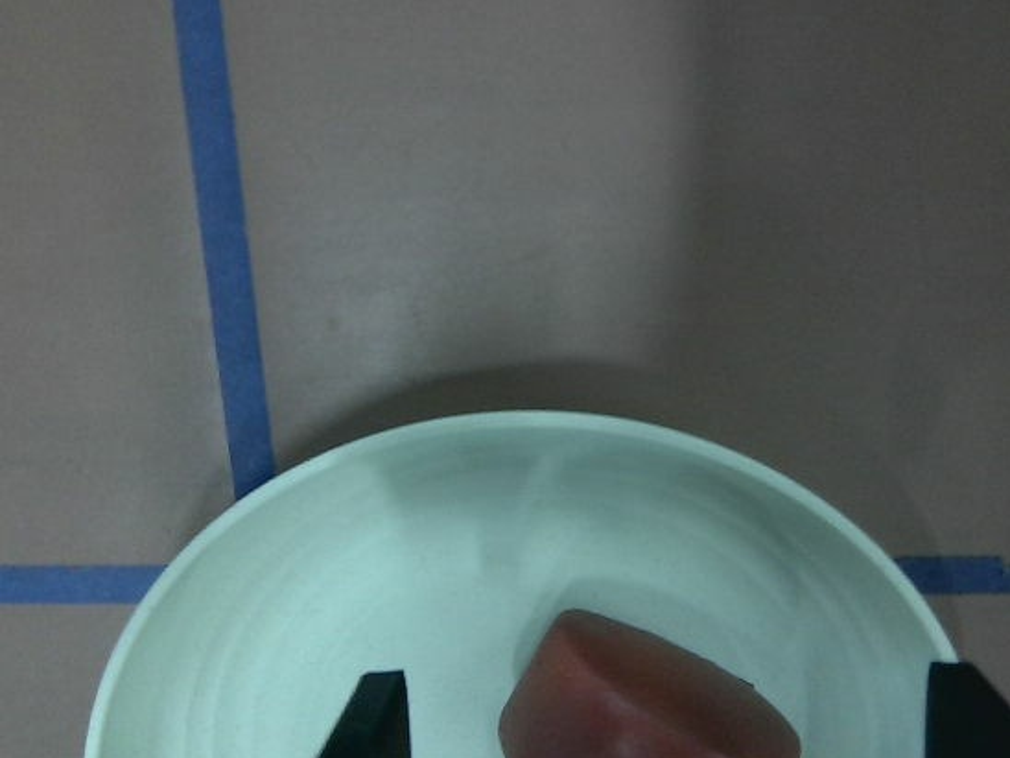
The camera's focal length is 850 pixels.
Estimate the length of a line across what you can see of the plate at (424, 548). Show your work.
Physical size: about 16.4 cm
Edge pixels: (131, 617), (935, 617)
Size in the image = 935 - 131 = 804 px
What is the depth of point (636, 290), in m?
0.190
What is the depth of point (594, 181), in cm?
18.4
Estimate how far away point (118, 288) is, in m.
0.188
